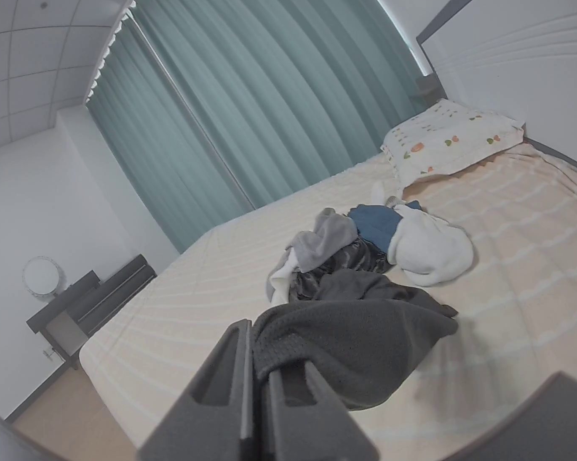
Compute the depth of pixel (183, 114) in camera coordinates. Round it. Its depth is about 1.7 meters.
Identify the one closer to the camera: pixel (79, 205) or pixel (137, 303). That's pixel (137, 303).
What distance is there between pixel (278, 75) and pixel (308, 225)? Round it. Close to 1.2 meters.
